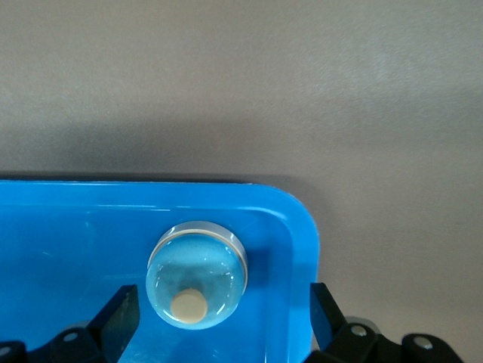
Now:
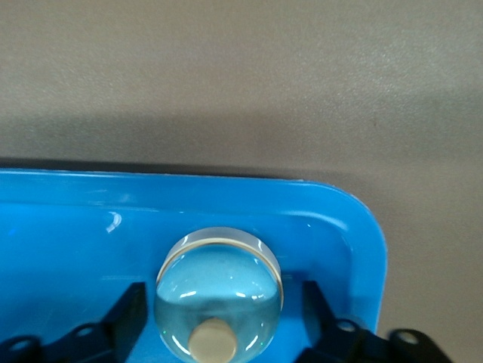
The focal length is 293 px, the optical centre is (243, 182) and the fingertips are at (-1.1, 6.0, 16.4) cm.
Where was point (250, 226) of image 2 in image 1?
[219, 219]
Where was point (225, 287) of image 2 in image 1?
[199, 265]
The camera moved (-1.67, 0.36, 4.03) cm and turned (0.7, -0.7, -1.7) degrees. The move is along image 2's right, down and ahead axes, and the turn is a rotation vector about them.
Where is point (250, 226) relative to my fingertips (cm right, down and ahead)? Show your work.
In image 1: (219, 219)
Lens distortion: small
Without the rotation = (219, 219) rotated by (-0.7, 0.7, 1.7) degrees = (221, 222)
Disparity in x = 221 − 250 = -29 px
Pixels from centre = 221 − 243 = -22 px
Depth = (focal length × move right − pixels from centre × move ahead) / disparity = (293 × (-1.67) − (-22) × 4.03) / (-29) = (-489.31 − (-88.66)) / (-29) = -400.65 / (-29) = 13.8 cm
Right of the camera = (x − centre x) × depth / focal length = (250 − 243) × 13.8 / 293 = 0.3 cm
Down from the camera = (y − centre y) × depth / focal length = (226 − 182) × 13.8 / 293 = 2.1 cm
Offset = (right, down, depth) − fingertips = (0.3, 2.1, 13.8) − (-1.1, 6.0, 16.4) = (1.4, -3.9, -2.6) cm
Would the fingertips close on that exact spot? no
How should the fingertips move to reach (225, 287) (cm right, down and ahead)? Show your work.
In image 1: (199, 265)
Lens distortion: small
Without the rotation = (199, 265) rotated by (-0.7, 0.7, 1.7) degrees = (200, 267)
Disparity in x = 200 − 225 = -25 px
Pixels from centre = 200 − 243 = -43 px
Depth = (focal length × move right − pixels from centre × move ahead) / disparity = (293 × (-1.67) − (-43) × 4.03) / (-25) = (-489.31 − (-173.29)) / (-25) = -316.02 / (-25) = 12.6 cm
Right of the camera = (x − centre x) × depth / focal length = (225 − 243) × 12.6 / 293 = -0.8 cm
Down from the camera = (y − centre y) × depth / focal length = (287 − 182) × 12.6 / 293 = 4.5 cm
Offset = (right, down, depth) − fingertips = (-0.8, 4.5, 12.6) − (-1.1, 6.0, 16.4) = (0.3, -1.5, -3.8) cm
Would the fingertips close on that exact spot? no
